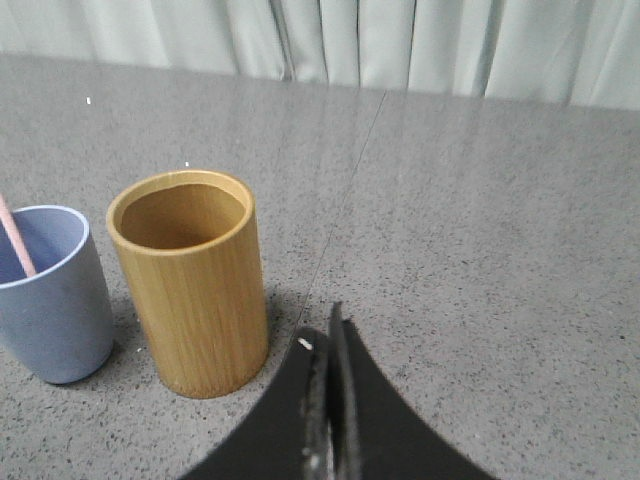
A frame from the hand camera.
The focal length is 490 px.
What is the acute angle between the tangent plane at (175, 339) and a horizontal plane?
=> 89 deg
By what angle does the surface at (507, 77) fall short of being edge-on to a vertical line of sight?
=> 2 deg
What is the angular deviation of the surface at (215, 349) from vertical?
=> 1 deg
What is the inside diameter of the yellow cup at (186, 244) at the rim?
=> 75 mm
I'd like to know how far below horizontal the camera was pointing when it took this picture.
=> 40 deg
